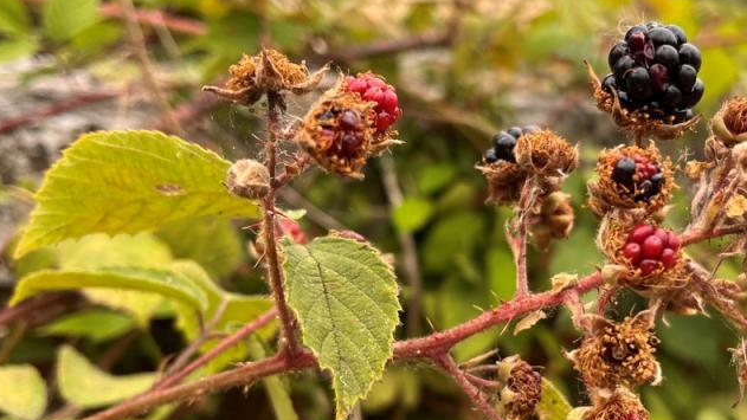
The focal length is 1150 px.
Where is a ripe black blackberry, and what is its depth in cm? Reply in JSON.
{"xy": [656, 72], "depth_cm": 20.4}
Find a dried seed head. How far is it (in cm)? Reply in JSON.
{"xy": [618, 354], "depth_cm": 19.5}
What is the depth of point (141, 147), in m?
0.205
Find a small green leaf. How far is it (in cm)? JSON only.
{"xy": [128, 187], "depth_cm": 21.2}
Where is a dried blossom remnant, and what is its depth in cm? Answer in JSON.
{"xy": [265, 78], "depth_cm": 18.9}
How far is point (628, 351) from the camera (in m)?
0.195
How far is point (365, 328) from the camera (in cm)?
19.1
